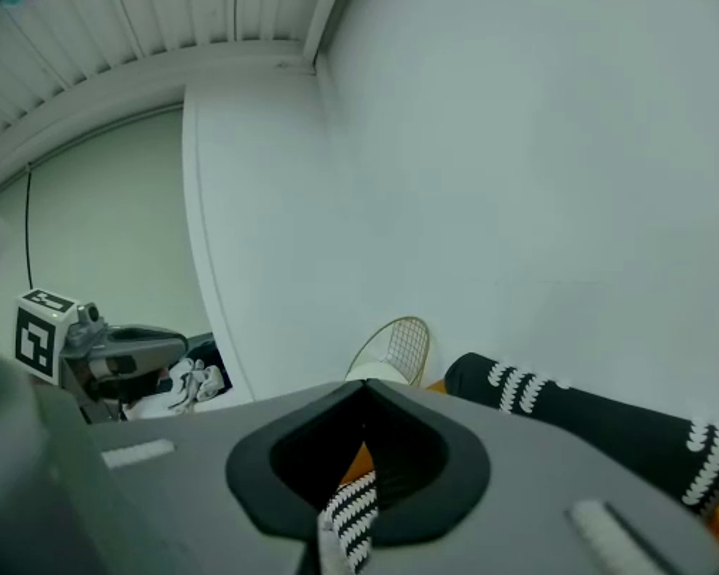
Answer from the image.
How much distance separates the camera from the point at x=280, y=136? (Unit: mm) 1349mm
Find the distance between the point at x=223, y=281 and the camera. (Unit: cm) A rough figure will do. 137cm
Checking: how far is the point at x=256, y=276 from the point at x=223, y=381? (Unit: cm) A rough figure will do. 88cm
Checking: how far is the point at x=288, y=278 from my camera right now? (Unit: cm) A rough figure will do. 147cm
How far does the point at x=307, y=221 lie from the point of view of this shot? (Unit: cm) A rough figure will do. 147cm
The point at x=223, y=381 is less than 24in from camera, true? no
